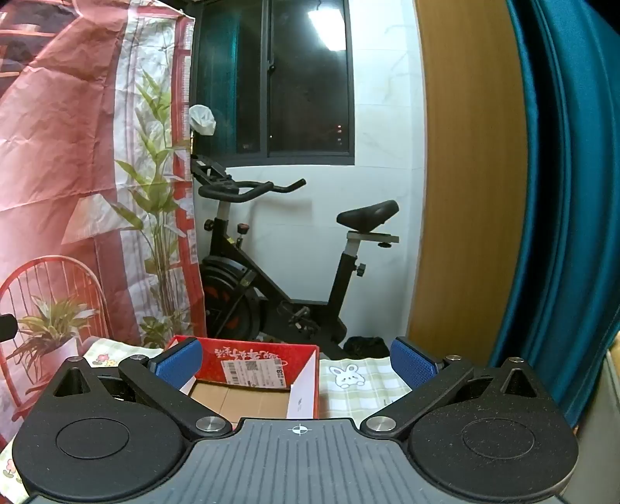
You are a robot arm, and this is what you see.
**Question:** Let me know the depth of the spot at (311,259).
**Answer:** 4.9 ft

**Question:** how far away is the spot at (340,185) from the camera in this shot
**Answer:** 4.4 ft

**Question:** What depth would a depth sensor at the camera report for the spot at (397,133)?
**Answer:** 3.9 ft

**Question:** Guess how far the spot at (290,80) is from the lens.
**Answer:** 4.4 ft

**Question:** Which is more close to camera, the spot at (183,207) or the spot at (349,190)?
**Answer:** The spot at (183,207)

